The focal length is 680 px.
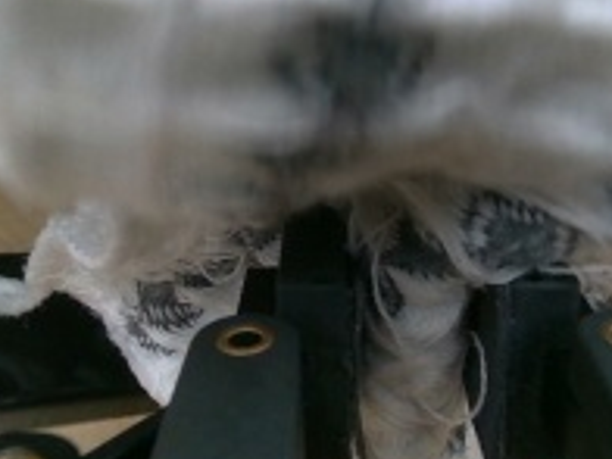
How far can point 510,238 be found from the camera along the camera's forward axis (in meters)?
0.075

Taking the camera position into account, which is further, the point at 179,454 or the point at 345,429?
the point at 345,429

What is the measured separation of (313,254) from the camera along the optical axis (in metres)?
0.080

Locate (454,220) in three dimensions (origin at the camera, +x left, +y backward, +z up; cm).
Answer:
(-1.7, -7.6, 0.1)

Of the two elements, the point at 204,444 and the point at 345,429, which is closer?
the point at 204,444

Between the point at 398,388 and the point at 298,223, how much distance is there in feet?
0.080

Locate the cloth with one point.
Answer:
(426, 42)

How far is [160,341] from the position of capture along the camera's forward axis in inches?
3.79

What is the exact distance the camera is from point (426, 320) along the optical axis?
82mm

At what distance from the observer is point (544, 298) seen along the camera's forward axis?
7.4 centimetres

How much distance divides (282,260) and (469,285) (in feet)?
0.074

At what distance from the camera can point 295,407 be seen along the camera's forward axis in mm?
61

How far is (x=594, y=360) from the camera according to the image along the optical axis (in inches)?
2.57

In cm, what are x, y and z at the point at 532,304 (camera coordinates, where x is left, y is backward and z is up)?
(-2.5, -7.4, -0.8)

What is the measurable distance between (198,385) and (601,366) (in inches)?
1.49

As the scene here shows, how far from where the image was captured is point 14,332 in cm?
16.5
